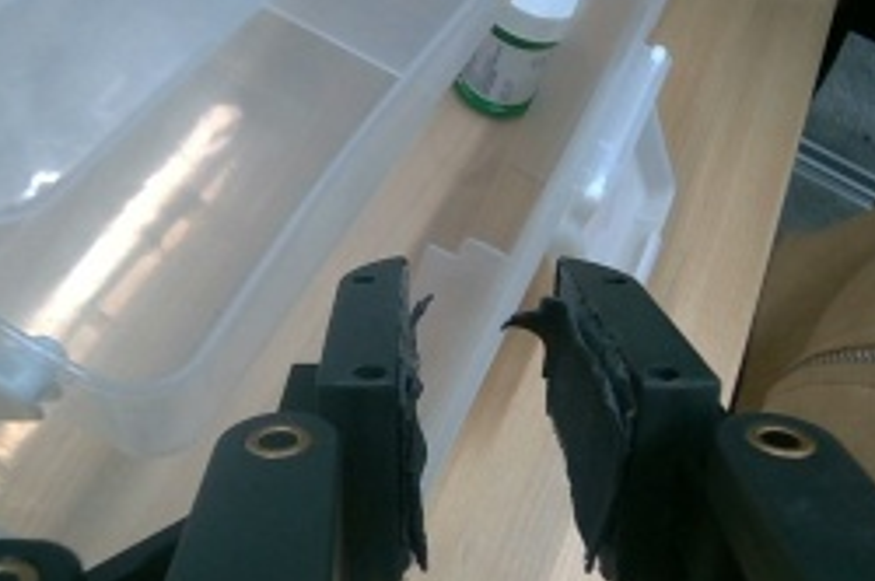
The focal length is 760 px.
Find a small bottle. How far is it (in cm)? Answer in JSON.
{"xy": [523, 33], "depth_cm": 28.4}
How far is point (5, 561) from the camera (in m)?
0.061
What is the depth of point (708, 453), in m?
0.077
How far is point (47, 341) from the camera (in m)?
0.231
